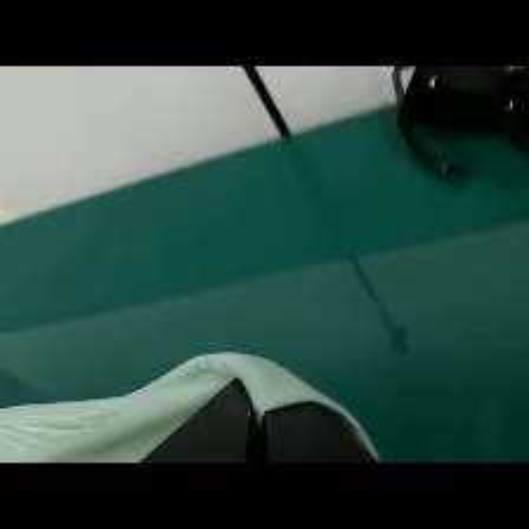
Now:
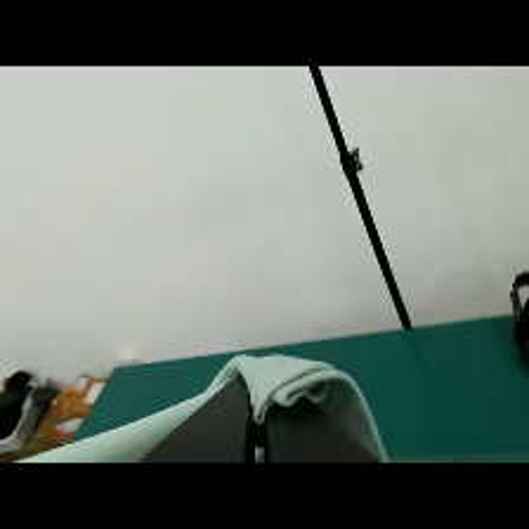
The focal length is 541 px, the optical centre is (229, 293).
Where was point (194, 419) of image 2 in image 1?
on the gripper
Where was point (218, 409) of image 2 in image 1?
on the gripper
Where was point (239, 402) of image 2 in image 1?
on the gripper
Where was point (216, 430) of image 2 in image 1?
on the gripper
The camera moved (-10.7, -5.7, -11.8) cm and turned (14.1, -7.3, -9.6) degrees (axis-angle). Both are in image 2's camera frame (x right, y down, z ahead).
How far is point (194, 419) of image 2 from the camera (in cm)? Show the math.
In image 1: it moves with the camera, so can't triangulate
Estimated depth ≈ 12.6 cm
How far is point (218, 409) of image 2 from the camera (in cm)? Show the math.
In image 1: it moves with the camera, so can't triangulate
Estimated depth ≈ 13.2 cm
